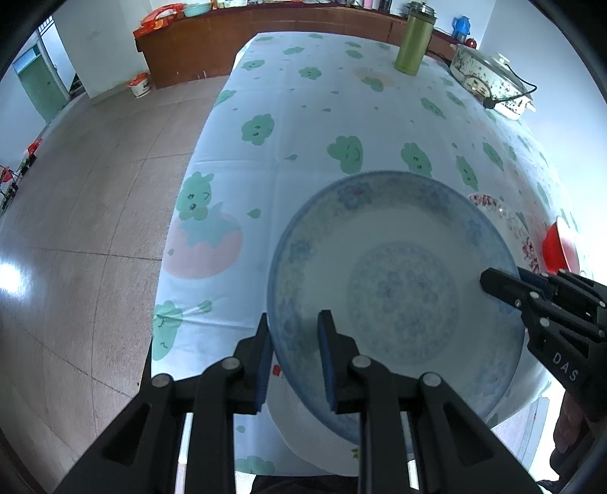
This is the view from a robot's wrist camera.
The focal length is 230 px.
1. How far into the scene is the point at [156, 168], counting from the camera?
129.3 cm
2. I'd like the distance from the camera to the blue-patterned plate located at [395, 300].
13.8 cm
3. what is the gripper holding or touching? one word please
plate
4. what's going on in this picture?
black robot grippers are at a table with a patterned cloth, where there are some dishes, a pot and a tall green container in a tiled room.
5. depth of the point at [425, 257]
14.8 cm
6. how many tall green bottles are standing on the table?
just one
